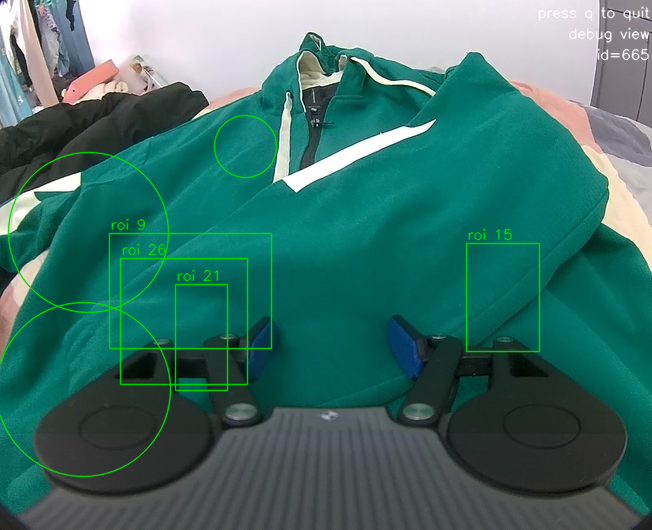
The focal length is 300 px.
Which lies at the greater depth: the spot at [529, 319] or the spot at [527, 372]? The spot at [529, 319].
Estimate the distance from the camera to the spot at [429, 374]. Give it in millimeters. Roughly 74 mm.
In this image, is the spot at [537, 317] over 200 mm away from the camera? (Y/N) N.
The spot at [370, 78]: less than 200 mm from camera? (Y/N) N.
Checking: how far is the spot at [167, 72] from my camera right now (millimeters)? Roughly 1379 mm.
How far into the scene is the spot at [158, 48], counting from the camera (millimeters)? Roughly 1257 mm.
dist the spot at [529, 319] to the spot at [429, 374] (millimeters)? Roughly 92 mm.
